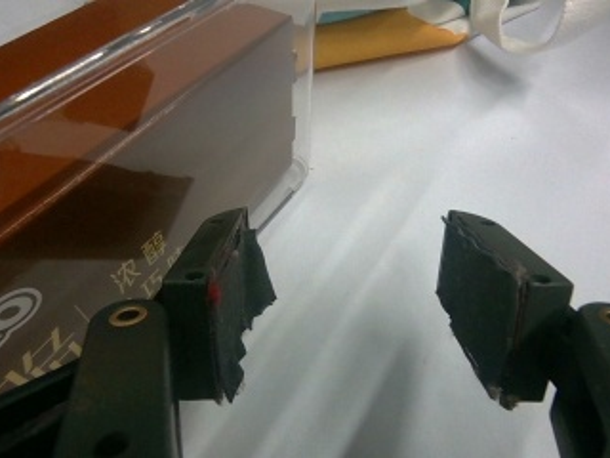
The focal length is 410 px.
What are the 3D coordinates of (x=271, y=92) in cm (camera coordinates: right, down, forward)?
(-0.9, -3.8, 11.4)

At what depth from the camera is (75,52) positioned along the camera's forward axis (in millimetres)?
92

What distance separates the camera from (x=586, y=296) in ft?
0.421

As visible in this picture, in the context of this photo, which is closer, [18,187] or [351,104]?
[18,187]

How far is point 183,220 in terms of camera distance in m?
0.097

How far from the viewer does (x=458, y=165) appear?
0.535 ft

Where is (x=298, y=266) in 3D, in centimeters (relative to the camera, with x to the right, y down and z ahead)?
(-0.2, 1.2, 13.3)

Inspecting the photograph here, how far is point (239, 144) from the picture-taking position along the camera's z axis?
0.362 feet

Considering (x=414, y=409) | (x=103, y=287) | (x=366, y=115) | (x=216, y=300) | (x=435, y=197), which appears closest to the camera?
(x=216, y=300)

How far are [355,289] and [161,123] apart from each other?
0.075 meters

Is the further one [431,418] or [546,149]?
[546,149]

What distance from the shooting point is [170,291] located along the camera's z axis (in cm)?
6.4

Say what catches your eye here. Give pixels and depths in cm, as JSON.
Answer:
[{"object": "long brown box", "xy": [48, 191], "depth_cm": 6.9}]

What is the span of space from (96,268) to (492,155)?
15.0 centimetres

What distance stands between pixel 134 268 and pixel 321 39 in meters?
0.137

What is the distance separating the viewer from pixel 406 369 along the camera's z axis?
0.114 metres

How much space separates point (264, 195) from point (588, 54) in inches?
7.81

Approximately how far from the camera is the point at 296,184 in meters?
0.152
